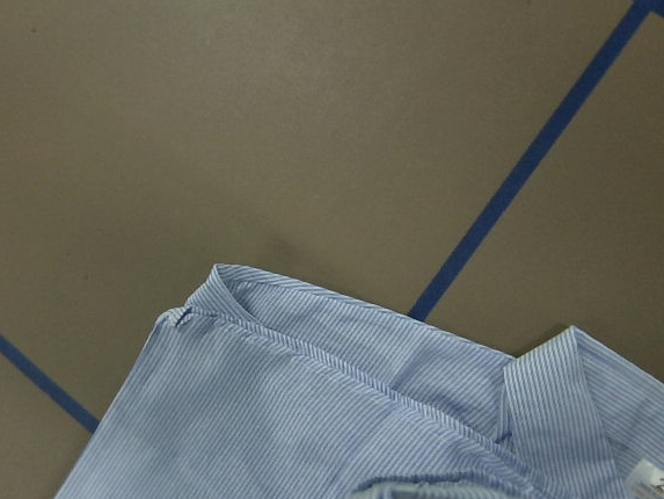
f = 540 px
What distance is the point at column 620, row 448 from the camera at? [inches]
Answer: 11.1
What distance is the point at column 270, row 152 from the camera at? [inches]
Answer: 12.9
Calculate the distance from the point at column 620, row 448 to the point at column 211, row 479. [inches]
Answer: 9.0
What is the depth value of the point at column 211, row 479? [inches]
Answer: 12.7
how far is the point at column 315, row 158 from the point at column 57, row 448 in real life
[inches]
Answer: 9.9
